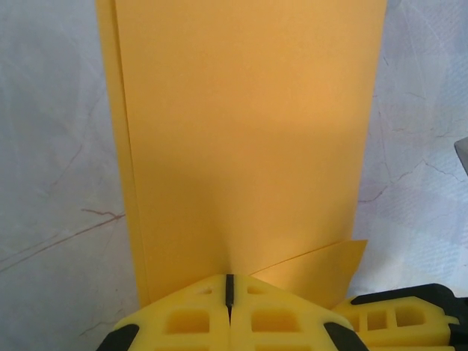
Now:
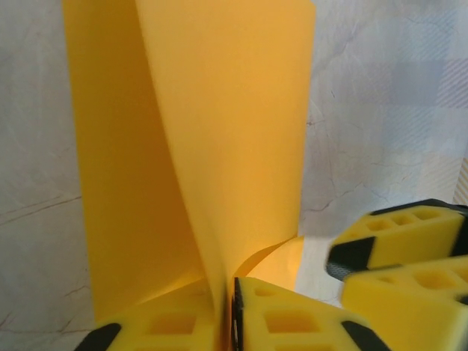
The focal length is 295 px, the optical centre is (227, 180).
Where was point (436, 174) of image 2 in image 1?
out of view
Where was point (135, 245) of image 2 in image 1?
[150, 275]
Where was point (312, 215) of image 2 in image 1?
[362, 207]
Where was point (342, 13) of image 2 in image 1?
out of view
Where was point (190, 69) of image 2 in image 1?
[195, 59]
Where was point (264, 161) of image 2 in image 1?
[300, 156]
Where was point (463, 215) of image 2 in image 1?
moved
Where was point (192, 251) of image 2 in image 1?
[219, 271]
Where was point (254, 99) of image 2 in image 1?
[283, 83]
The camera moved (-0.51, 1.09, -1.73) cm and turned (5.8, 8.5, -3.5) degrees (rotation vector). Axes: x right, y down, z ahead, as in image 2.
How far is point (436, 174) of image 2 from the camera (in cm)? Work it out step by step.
Same point in image 1: out of view, so can't triangulate
Depth: about 35.8 cm
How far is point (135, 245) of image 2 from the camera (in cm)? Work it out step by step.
Same point in image 1: (150, 275)
Lens distortion: small
With the camera's turn undone = (150, 275) rotated by (-5.8, -8.5, 3.5) degrees = (89, 309)
Shift in y = 309 - 245 = 64 px
Pixels from centre = 309 - 180 = 129 px
Depth = (focal length * move down - pixels from centre * move ahead) / shift = (295 * 1.09 - 129 * (-1.73)) / 64 = (321.55 - (-223.17)) / 64 = 544.72 / 64 = 8.5 cm
